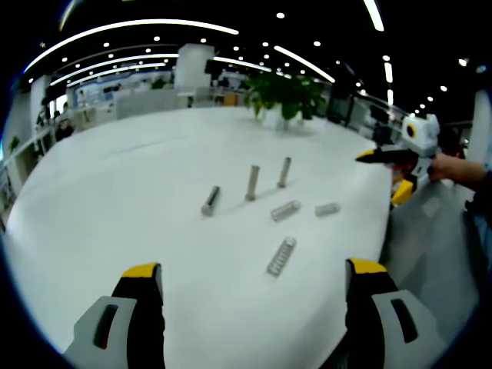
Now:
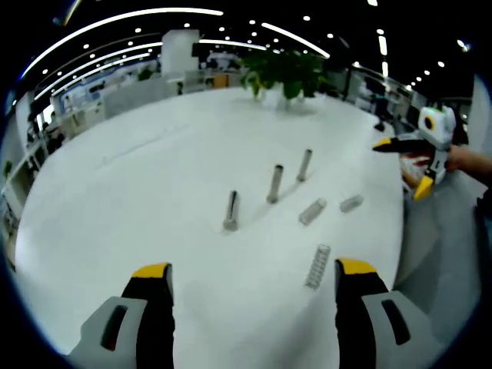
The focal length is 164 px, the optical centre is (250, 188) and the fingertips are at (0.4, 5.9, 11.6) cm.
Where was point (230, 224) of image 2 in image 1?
[207, 211]
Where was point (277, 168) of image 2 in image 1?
[254, 168]
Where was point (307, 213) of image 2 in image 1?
[279, 211]
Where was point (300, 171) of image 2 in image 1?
[281, 178]
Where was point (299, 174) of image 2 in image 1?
[280, 180]
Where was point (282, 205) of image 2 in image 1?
[259, 203]
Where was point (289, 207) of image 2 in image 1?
[264, 205]
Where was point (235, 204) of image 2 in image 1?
[216, 198]
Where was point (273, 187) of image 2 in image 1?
[250, 186]
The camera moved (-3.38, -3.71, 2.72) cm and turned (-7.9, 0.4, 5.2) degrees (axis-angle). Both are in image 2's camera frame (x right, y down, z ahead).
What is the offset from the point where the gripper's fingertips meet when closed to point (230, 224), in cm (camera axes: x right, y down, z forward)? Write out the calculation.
In image 1: (207, 211)
Lens distortion: small
Corrected for the turn = (207, 211) rotated by (7.9, -0.4, -5.2) degrees = (207, 192)
Parallax in y = 192 - 224 = -32 px
Pixels from centre = 192 - 188 = 4 px
Depth = (focal length * move down - pixels from centre * move ahead) / parallax = (164 * (-3.71) - 4 * 2.72) / (-32) = (-608.44 - 10.88) / (-32) = -619.32 / (-32) = 19.4 cm
Right of the camera ~ -2.5 cm
Down from the camera ~ 4.4 cm
Offset = (right, down, depth) - fingertips = (-2.5, 4.4, 19.4) - (0.4, 5.9, 11.6) = (-2.9, -1.5, 7.8) cm
Between the fingers? no
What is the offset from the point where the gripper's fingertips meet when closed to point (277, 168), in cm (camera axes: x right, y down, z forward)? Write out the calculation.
In image 1: (254, 168)
Lens distortion: small
Corrected for the turn = (254, 168) rotated by (7.9, -0.4, -5.2) degrees = (250, 144)
Parallax in x = 250 - 277 = -27 px
Pixels from centre = 250 - 250 = 0 px
Depth = (focal length * move right - pixels from centre * move ahead) / parallax = (164 * (-3.38) - 0 * 2.72) / (-27) = (-554.32 - 0) / (-27) = -554.32 / (-27) = 20.5 cm
Right of the camera = (x - centre x) * depth / focal length = (277 - 250) * 20.5 / 164 = 3.4 cm
Down from the camera = (y - centre y) * depth / focal length = (168 - 188) * 20.5 / 164 = -2.5 cm
Offset = (right, down, depth) - fingertips = (3.4, -2.5, 20.5) - (0.4, 5.9, 11.6) = (3.0, -8.4, 8.9) cm
Between the fingers? no
